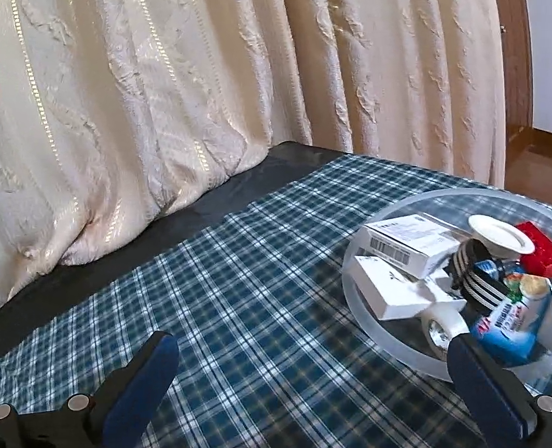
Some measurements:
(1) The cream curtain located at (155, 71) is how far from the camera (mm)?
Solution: Its depth is about 451 mm.
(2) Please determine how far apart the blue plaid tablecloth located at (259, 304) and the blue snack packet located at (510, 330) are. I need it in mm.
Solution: It's about 211 mm.
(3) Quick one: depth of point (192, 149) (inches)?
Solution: Close to 20.5 in.
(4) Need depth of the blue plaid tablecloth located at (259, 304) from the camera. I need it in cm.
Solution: Roughly 28.6 cm.
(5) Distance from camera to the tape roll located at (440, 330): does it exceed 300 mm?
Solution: no
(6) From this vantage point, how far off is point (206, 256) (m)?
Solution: I'd estimate 0.380 m.
